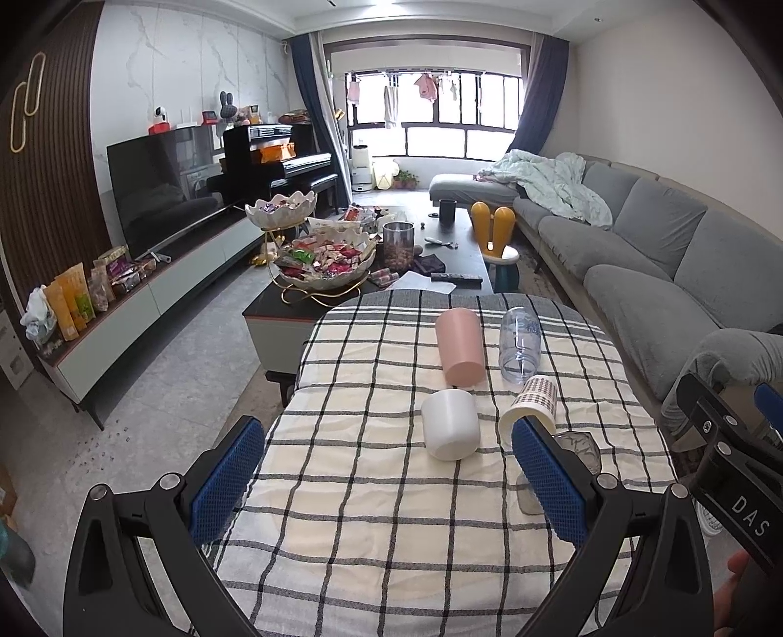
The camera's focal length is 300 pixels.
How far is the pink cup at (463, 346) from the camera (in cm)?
44.0
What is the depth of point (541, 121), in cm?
238.2
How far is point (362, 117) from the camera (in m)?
3.692
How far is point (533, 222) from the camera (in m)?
1.757
